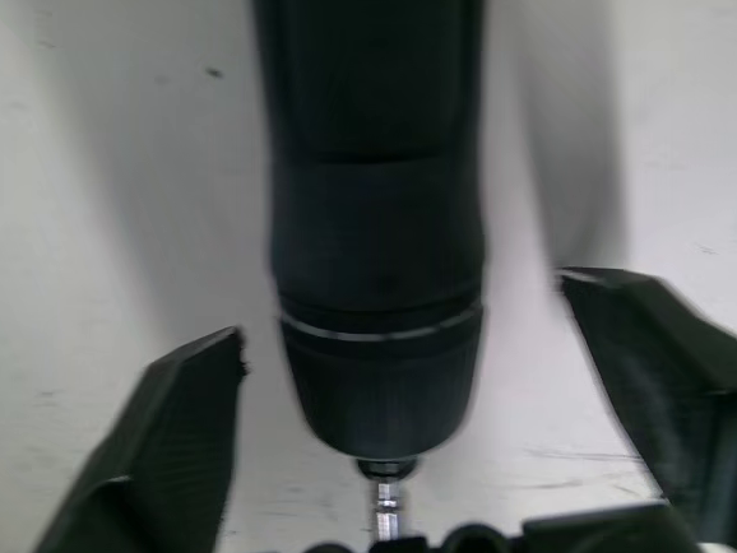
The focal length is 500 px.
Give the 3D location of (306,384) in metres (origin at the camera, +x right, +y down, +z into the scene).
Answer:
(-0.012, 0.020, 0.094)

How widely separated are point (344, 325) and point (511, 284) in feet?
0.137

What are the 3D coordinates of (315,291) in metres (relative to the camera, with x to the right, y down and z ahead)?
(-0.009, 0.002, 0.083)

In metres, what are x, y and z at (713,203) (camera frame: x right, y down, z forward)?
(0.066, -0.014, 0.095)

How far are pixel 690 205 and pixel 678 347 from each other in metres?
0.041

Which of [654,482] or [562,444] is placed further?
[562,444]

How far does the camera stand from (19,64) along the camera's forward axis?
4.19 inches

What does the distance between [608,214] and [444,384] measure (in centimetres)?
4.9

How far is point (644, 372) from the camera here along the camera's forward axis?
0.076 m

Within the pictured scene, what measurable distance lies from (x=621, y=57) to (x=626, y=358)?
53 mm

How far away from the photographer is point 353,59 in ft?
0.236

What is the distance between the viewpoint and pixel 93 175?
0.114 meters

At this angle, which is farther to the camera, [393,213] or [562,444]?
[562,444]

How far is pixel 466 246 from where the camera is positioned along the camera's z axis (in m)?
0.086

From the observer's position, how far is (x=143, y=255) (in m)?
0.120

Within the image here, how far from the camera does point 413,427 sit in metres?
0.092

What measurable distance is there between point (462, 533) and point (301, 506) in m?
0.071

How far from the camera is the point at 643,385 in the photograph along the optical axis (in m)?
0.077

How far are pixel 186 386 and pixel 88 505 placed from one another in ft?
0.074

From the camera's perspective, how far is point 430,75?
0.246 feet

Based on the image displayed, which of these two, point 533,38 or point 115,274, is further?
point 115,274
